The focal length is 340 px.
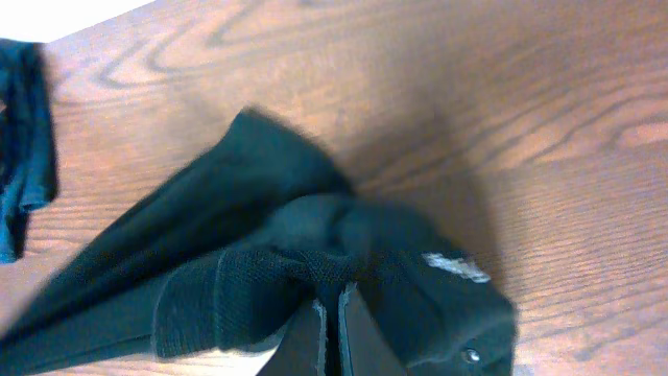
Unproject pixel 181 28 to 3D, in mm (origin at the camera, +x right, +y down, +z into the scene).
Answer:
(-211, -223, 474)

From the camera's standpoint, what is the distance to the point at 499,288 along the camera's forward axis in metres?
0.32

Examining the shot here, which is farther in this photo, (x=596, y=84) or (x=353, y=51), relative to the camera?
(x=353, y=51)

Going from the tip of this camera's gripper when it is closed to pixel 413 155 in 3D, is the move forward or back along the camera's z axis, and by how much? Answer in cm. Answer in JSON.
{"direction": "forward", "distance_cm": 26.6}

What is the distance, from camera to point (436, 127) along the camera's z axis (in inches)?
14.09

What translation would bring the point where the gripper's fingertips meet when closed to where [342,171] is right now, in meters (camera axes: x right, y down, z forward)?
(0.014, -0.051, 0.285)

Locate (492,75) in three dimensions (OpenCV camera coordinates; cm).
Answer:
(16.7, -11.5, 34.9)

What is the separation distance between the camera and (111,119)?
0.49 metres

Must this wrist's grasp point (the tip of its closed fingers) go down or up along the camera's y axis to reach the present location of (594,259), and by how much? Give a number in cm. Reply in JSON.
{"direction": "down", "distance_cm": 3.1}

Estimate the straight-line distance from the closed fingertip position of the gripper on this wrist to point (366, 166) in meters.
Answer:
0.29

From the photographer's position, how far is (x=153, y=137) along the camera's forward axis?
1.519 feet

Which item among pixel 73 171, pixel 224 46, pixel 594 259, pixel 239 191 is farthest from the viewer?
pixel 73 171

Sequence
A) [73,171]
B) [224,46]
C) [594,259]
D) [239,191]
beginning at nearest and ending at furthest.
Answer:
[594,259], [239,191], [224,46], [73,171]

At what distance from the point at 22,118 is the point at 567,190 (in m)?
0.71

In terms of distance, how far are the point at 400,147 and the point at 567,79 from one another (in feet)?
0.57

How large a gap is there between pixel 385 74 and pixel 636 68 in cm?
23.4

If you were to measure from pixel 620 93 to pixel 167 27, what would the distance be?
55.1 cm

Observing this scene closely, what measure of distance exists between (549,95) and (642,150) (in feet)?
0.30

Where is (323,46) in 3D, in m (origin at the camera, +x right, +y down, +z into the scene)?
(-0.009, -0.169, 0.408)

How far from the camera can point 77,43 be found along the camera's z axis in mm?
531

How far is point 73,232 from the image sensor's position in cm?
48.3

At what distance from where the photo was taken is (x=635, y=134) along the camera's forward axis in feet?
1.01

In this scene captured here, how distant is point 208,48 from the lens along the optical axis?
1.497ft

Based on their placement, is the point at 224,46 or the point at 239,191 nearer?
the point at 239,191

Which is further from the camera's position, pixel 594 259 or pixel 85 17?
pixel 85 17

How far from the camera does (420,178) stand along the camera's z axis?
356 millimetres

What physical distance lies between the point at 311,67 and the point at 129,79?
282 mm
